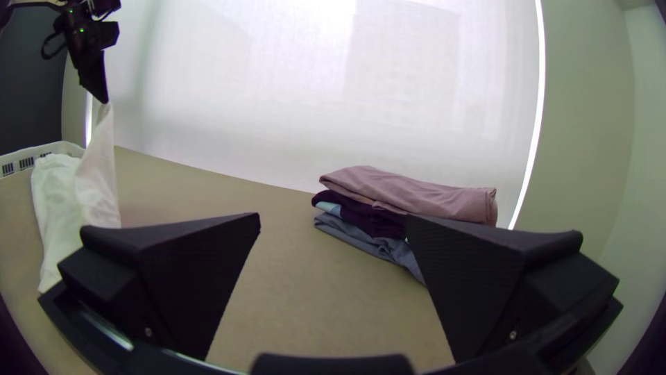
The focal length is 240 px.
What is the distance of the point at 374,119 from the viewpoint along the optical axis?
0.587 m

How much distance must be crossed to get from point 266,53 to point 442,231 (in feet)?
2.081

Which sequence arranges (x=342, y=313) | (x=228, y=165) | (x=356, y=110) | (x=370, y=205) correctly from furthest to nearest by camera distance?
(x=228, y=165) > (x=356, y=110) > (x=370, y=205) > (x=342, y=313)

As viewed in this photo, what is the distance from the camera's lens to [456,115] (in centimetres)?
56.2

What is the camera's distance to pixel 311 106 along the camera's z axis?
1.957ft

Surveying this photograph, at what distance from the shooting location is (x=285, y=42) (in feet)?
1.879

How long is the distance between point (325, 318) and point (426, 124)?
0.509m

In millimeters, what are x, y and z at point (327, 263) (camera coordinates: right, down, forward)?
(-9, 146, 311)

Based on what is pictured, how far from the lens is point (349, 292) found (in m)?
0.257

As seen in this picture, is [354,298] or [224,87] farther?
[224,87]

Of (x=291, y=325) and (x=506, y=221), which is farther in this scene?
(x=506, y=221)

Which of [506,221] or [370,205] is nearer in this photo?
[370,205]

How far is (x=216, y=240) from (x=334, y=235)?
335 millimetres

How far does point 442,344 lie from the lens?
172 mm

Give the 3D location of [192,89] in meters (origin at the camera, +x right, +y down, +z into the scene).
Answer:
(-0.436, -0.216, 0.621)

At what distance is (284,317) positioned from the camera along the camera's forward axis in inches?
7.98

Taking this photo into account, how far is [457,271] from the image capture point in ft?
0.210

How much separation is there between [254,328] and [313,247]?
175mm

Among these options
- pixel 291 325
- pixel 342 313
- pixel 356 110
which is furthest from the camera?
pixel 356 110

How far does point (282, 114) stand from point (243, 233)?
1.793 feet

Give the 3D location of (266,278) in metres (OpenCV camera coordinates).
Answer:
(-0.083, 0.147, 0.260)

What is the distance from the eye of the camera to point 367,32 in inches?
21.58

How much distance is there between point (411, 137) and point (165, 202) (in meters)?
0.585
